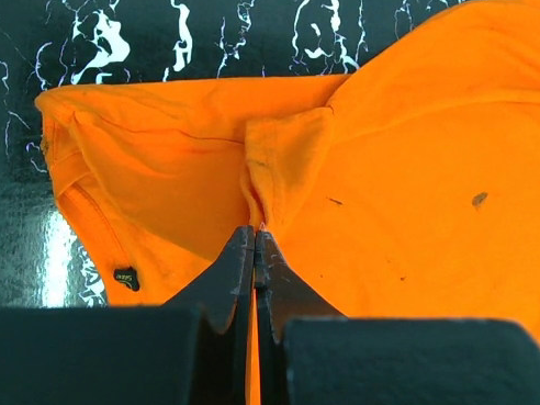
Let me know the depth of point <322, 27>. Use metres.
0.352 metres
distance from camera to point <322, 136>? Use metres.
0.306 metres
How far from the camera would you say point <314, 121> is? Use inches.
12.1 inches
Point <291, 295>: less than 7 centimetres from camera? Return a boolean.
false
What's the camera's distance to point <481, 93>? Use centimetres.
37.2 centimetres
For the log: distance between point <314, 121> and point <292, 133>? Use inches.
0.7 inches
